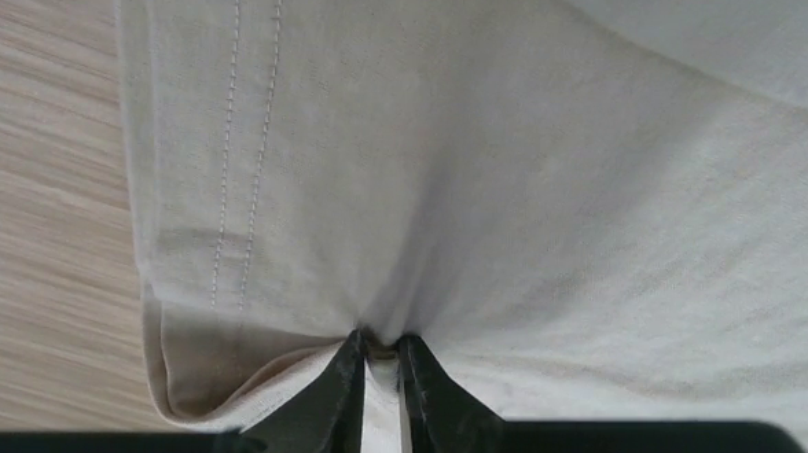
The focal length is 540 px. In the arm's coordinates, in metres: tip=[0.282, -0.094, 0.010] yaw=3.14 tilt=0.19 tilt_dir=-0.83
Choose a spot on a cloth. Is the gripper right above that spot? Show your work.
Cloth: pixel (547, 162)
Going straight down, the gripper lands at: (386, 339)
Gap right in the image ≈ 0.033 m
Gap up in the image ≈ 0.060 m
Image right, in the arm's axes = (cos(yaw), sin(yaw)) = (cos(3.14), sin(3.14)) = (-1.000, 0.002)
Image up, in the arm's axes = (-sin(yaw), cos(yaw)) = (-0.002, -1.000)
Move = gap right × image right + gap up × image up = 0.033 × (-1.000, 0.002) + 0.060 × (-0.002, -1.000) = (-0.033, -0.060) m
Goal = tip + move = (0.282, -0.094) + (-0.033, -0.060) = (0.249, -0.154) m
Distance to move = √((-0.033)² + (-0.060)²) = 0.068 m
Lined up (within 0.02 m)? 0.068 ≥ 0.02, so no
